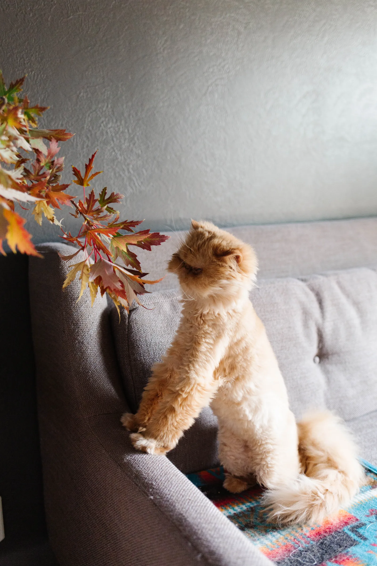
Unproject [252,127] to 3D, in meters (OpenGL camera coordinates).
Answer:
(0.23, 0.56, -1.49)

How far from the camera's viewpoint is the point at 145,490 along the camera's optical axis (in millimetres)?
715

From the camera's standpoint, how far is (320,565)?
0.82 metres

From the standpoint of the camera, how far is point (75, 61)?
113 centimetres

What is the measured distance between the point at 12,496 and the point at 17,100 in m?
1.10

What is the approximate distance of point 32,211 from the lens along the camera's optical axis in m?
1.12

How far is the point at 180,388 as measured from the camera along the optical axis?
0.83 metres

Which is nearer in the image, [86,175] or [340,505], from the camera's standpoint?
[86,175]

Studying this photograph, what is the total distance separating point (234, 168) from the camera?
1.48 m

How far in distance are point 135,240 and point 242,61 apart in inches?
38.6

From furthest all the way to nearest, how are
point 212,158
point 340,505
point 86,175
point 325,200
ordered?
point 325,200, point 212,158, point 340,505, point 86,175

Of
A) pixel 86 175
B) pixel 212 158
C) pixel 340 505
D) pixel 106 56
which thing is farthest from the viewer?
pixel 212 158

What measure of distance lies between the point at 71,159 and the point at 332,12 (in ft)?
3.74

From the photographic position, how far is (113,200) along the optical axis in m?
0.80

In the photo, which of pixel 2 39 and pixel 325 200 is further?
pixel 325 200

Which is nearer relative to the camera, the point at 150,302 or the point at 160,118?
the point at 150,302

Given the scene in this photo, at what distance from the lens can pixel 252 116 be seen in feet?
4.84

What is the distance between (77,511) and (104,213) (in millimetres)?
797

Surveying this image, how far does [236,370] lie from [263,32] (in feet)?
3.87

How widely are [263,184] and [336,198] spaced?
40 centimetres

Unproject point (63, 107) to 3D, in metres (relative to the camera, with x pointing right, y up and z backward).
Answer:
(-0.34, 0.48, -1.14)

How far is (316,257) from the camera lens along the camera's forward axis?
4.99ft

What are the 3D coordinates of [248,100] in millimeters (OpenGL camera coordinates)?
(209, 637, -1452)
